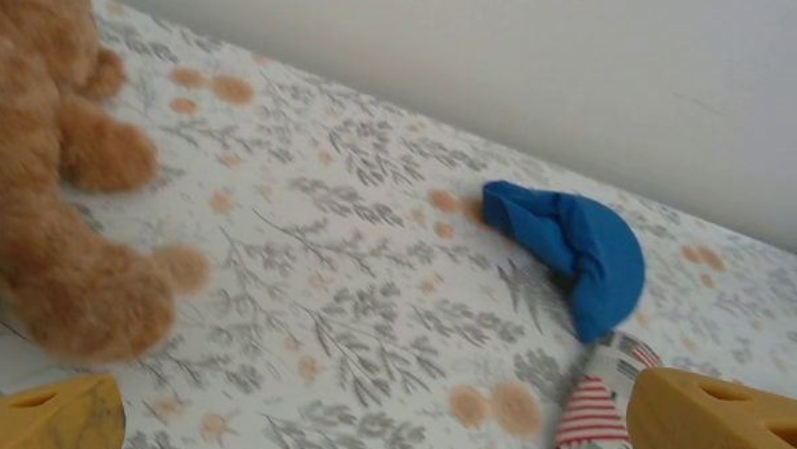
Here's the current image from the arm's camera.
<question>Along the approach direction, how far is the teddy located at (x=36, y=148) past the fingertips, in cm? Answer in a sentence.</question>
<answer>The gripper's remaining advance to be level with the teddy located at (x=36, y=148) is 20.8 cm.</answer>
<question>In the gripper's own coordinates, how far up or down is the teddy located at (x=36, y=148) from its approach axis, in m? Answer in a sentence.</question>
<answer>In the gripper frame, the vertical correction needed to align with the teddy located at (x=36, y=148) is 0.028 m down.</answer>
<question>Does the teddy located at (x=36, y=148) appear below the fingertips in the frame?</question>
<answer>No.</answer>
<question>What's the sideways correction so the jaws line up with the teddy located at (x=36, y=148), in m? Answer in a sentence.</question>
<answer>The left/right displacement of the teddy located at (x=36, y=148) relative to the tool tip is 0.190 m left.</answer>
